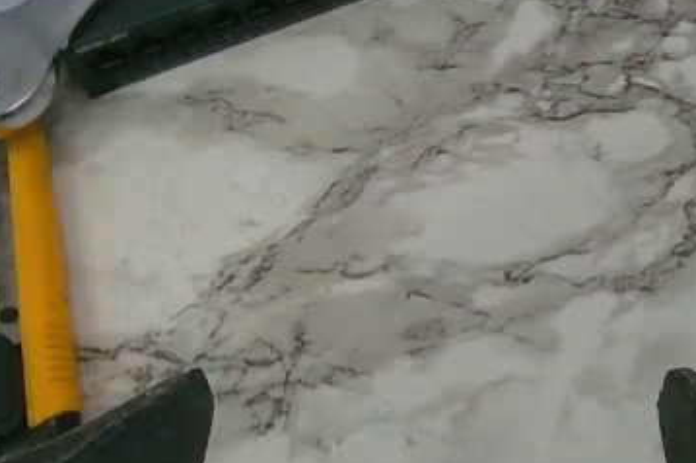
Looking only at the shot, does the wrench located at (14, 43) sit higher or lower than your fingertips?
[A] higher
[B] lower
A

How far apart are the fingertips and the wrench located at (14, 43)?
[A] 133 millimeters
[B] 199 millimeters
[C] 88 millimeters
B

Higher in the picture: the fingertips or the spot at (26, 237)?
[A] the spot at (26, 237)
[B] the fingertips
A

